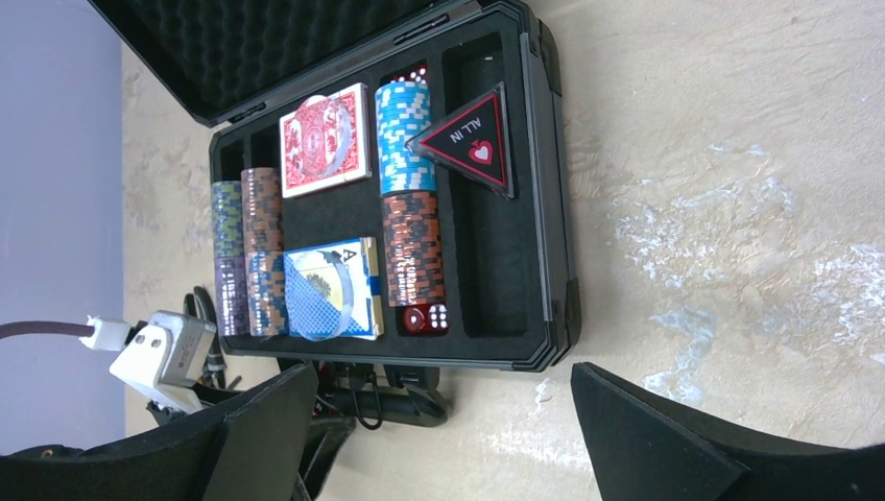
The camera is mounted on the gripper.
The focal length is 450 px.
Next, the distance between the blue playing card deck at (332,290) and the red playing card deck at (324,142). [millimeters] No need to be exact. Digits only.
104
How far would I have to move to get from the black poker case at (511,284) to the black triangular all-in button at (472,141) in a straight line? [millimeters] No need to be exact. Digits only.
88
